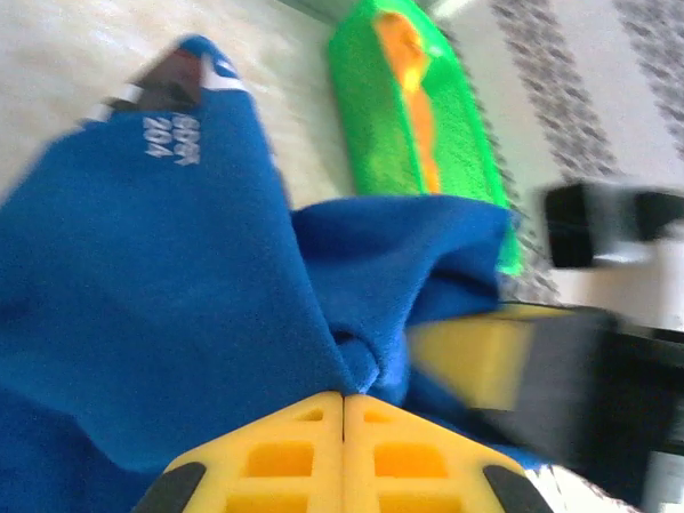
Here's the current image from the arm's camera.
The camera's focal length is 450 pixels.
The range offset of the basket at (381, 102) beyond pixel (141, 57) is thirteen centimetres.
Seen from the camera, of pixel (274, 472) and pixel (279, 0) the further one is pixel (279, 0).
From where the picture was taken, pixel (16, 470) is about nineteen centimetres away.
Pixel (569, 393) is at a depth of seventeen centimetres.
Pixel (328, 464) sits seven centimetres from the camera.
Pixel (628, 417) lies at roughly seventeen centimetres from the camera.
The distance from pixel (628, 417) to the basket at (381, 102) is thirty-eight centimetres.
